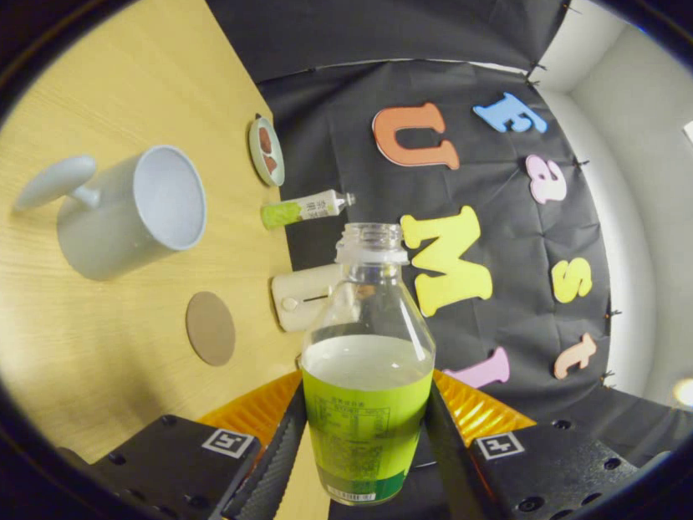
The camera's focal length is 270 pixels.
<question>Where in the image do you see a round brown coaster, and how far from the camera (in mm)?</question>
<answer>(211, 328), 341 millimeters</answer>
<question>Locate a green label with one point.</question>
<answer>(368, 428)</answer>
